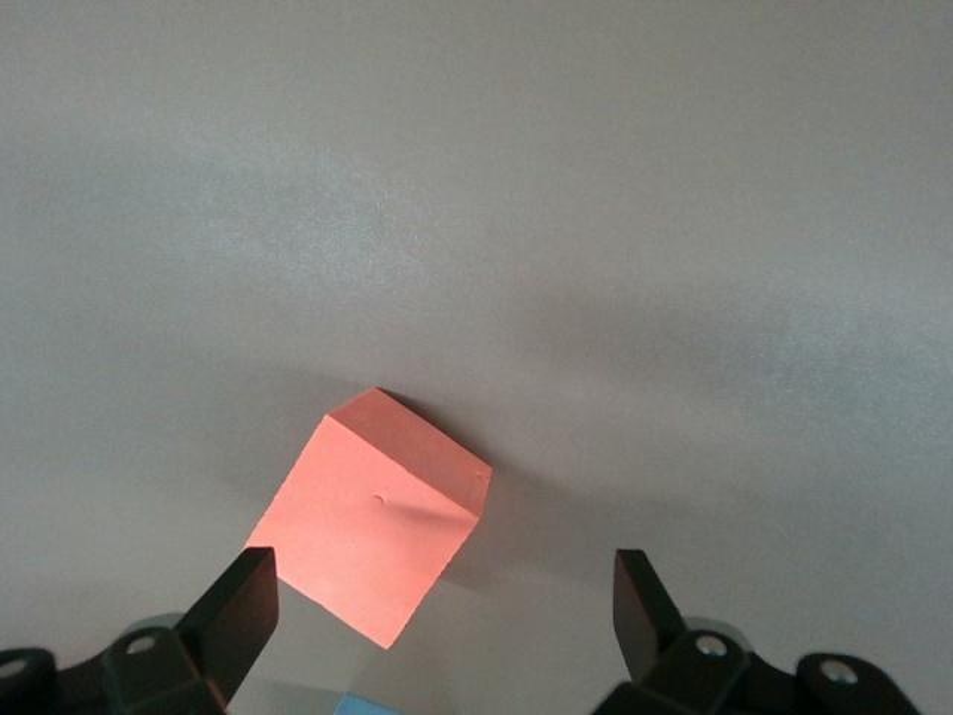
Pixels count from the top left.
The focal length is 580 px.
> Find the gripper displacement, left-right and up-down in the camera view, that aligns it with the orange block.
24mm left, 13mm up.
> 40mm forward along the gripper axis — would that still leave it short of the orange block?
No.
